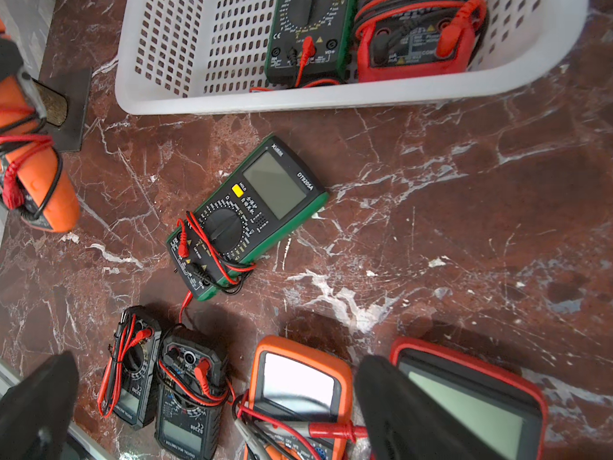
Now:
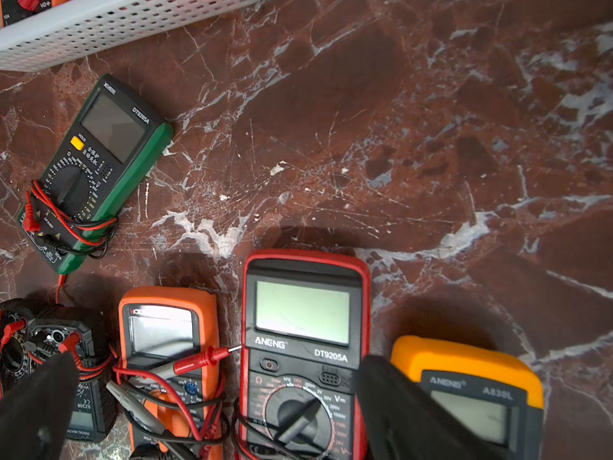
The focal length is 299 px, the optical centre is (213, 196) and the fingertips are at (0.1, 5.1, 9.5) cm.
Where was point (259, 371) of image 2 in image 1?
out of view
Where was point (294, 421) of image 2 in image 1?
out of view
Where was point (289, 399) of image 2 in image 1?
out of view
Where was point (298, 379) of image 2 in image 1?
out of view
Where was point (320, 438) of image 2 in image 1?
out of view
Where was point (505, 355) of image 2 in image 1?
out of view
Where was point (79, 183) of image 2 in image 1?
[232, 225]
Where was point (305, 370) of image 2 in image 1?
out of view
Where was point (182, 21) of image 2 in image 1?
[358, 105]
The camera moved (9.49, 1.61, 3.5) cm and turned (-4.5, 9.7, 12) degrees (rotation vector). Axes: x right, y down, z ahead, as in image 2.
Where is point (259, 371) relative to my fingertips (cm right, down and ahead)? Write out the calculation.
Same point in image 1: out of view, so can't triangulate
Depth by eye ≈ 21.9 cm
Right of the camera ≈ 3.4 cm
Down from the camera ≈ 11.9 cm
Offset = (right, down, depth) - fingertips = (3.4, 11.9, 21.9) - (0.1, 5.1, 9.5) = (3.3, 6.8, 12.4) cm
If I closed now, would that point be between the fingertips? no
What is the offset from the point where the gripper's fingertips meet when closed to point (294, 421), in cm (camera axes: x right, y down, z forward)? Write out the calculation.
Same point in image 1: out of view, so can't triangulate
Depth by eye ≈ 20.5 cm
Right of the camera ≈ 5.6 cm
Down from the camera ≈ 14.4 cm
Offset = (right, down, depth) - fingertips = (5.6, 14.4, 20.5) - (0.1, 5.1, 9.5) = (5.5, 9.3, 11.0) cm
If I closed now, would that point be between the fingertips? no
